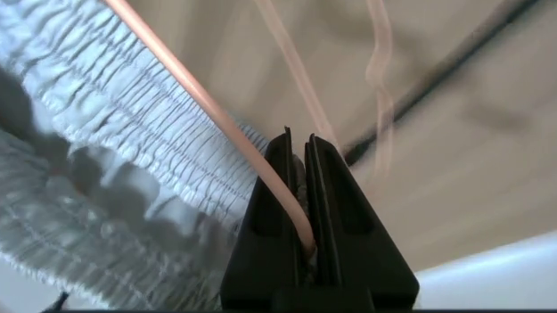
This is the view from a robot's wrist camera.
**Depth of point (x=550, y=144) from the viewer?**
approx. 68.9 centimeters

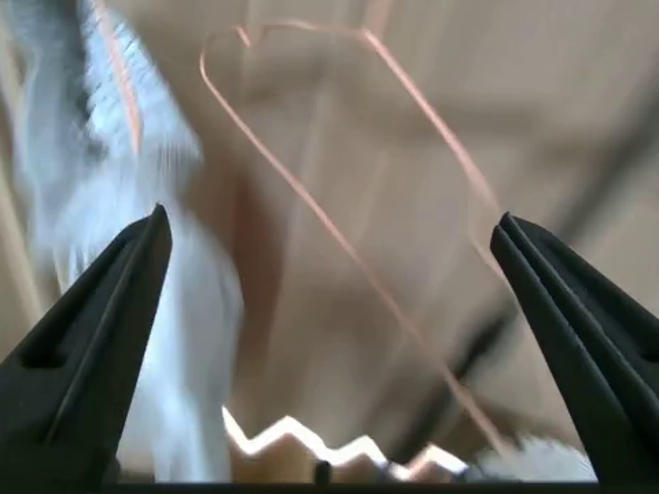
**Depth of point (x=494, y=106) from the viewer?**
approx. 52.6 centimeters

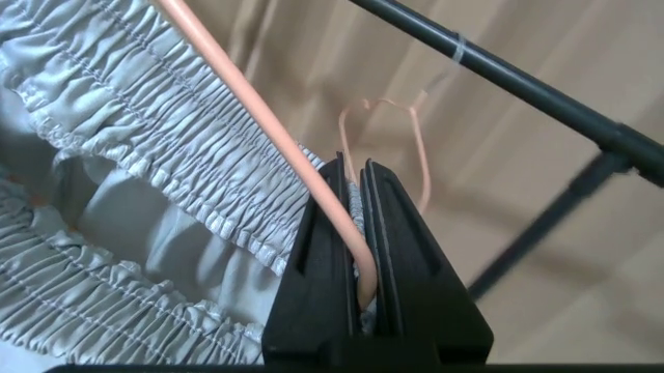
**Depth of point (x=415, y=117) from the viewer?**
approx. 59.6 centimeters

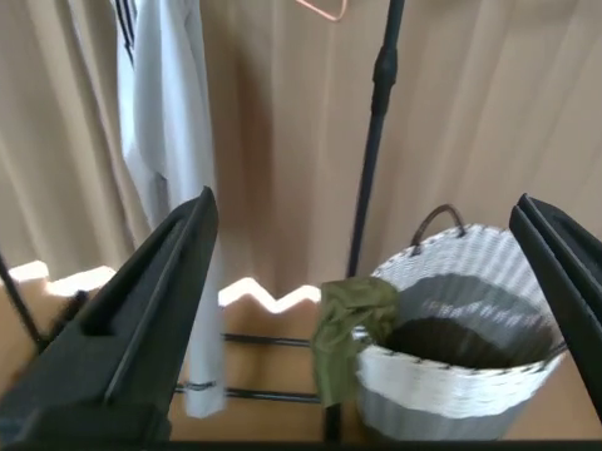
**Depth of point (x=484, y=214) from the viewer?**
approx. 102.7 centimeters

